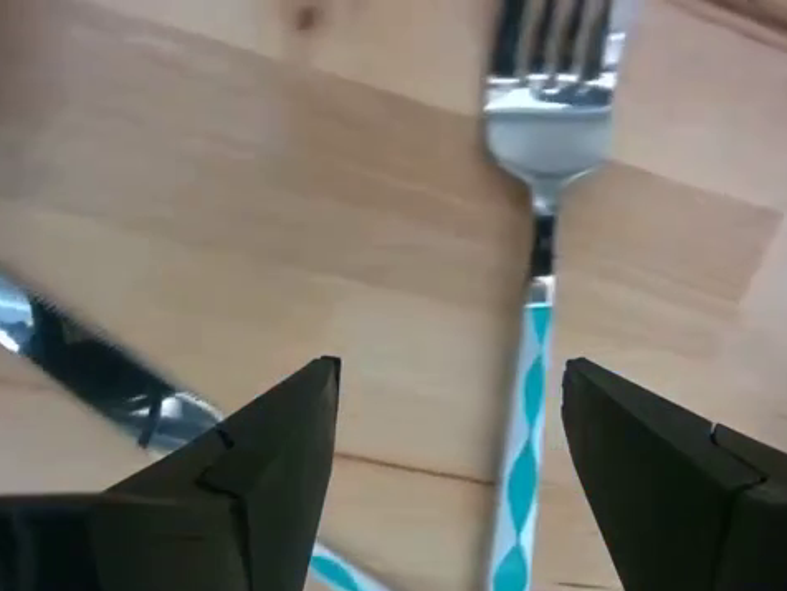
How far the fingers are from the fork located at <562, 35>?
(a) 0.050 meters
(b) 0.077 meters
b
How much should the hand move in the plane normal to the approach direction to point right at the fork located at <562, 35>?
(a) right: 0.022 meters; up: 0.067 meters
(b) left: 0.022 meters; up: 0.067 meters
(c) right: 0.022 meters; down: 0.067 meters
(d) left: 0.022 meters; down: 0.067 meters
a
